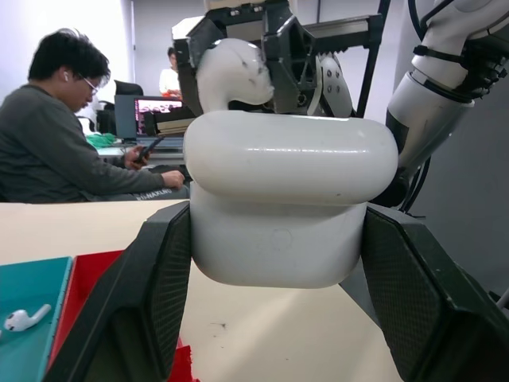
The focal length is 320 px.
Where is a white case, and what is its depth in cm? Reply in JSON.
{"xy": [290, 198], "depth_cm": 8.0}
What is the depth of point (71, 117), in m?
0.926
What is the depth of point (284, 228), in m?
0.087
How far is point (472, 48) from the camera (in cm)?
25.4
